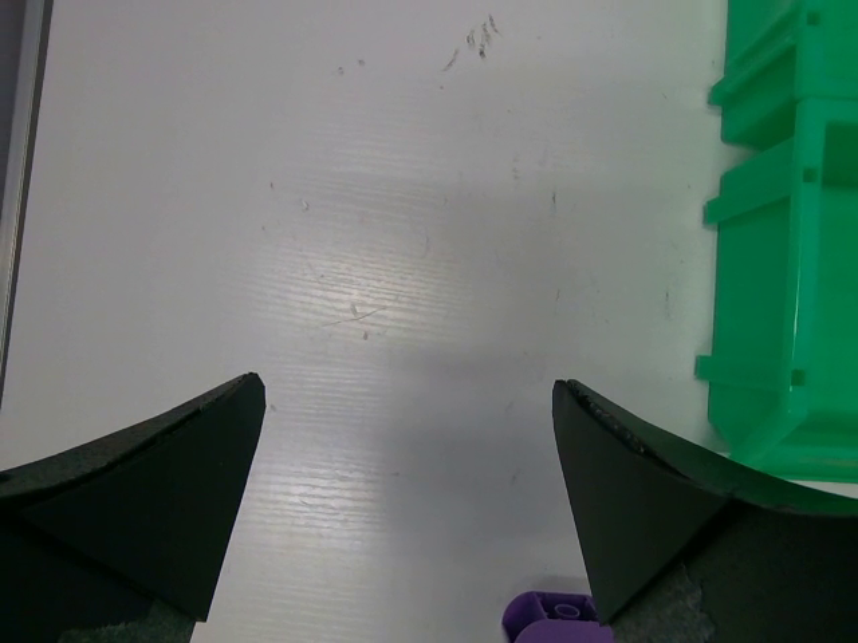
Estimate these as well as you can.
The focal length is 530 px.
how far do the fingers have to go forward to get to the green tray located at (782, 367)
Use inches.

Close to 2.1 inches.

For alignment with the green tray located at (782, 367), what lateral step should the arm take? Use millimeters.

That's 162 millimeters right.

